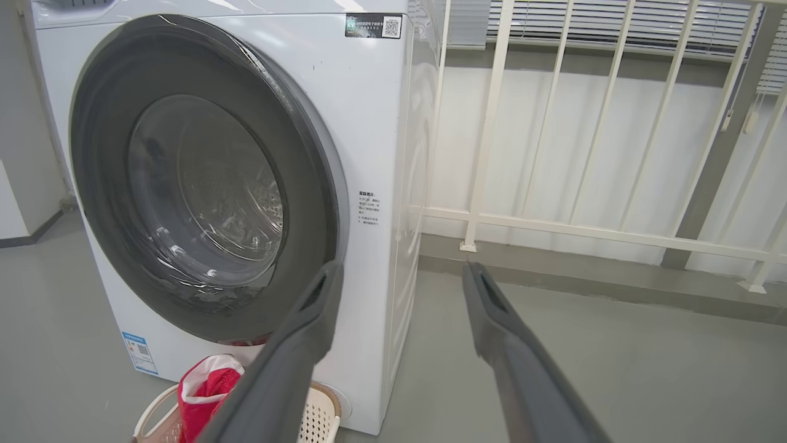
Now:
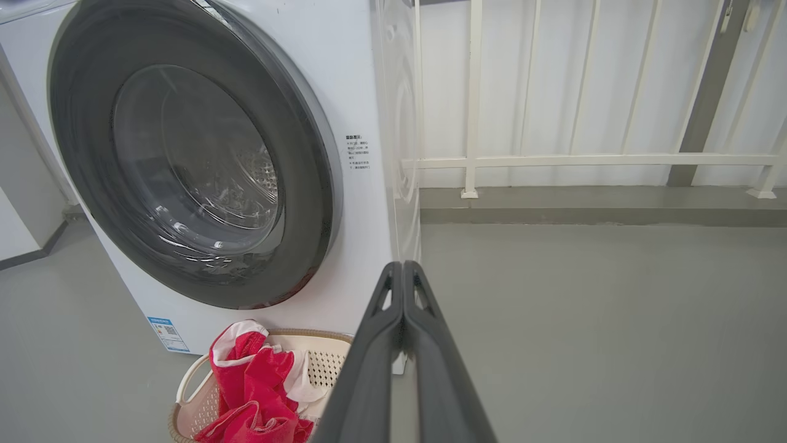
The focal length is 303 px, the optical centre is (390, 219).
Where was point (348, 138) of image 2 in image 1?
[361, 193]
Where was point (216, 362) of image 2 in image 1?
[184, 397]
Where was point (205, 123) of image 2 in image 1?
[223, 154]
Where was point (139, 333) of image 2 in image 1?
[109, 345]
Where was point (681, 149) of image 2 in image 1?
[677, 234]
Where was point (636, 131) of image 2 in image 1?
[635, 210]
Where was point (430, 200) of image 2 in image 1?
[429, 247]
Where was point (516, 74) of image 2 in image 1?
[526, 141]
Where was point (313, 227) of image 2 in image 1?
[311, 274]
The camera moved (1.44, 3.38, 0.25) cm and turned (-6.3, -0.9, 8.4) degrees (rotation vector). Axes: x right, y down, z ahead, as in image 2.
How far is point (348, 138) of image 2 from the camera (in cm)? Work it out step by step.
Match in image 1: (361, 193)
Lens distortion: small
Corrected for the turn = (361, 193) rotated by (6.3, 0.9, -8.4) degrees = (359, 163)
Parallax in y = 163 - 138 = 25 px
Pixels from centre = 163 - 219 = -56 px
Depth = (focal length · move down - pixels from centre · move ahead) / parallax = (303 · 3.38 - (-56) · 0.25) / 25 = (1024.14 - (-14)) / 25 = 1038.14 / 25 = 41.5 cm
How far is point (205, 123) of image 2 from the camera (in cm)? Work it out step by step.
Match in image 1: (223, 154)
Lens distortion: small
Corrected for the turn = (223, 154) rotated by (6.3, 0.9, -8.4) degrees = (215, 145)
Parallax in y = 145 - 123 = 22 px
Pixels from centre = 145 - 219 = -74 px
Depth = (focal length · move down - pixels from centre · move ahead) / parallax = (303 · 3.38 - (-74) · 0.25) / 22 = (1024.14 - (-18.5)) / 22 = 1042.64 / 22 = 47.4 cm
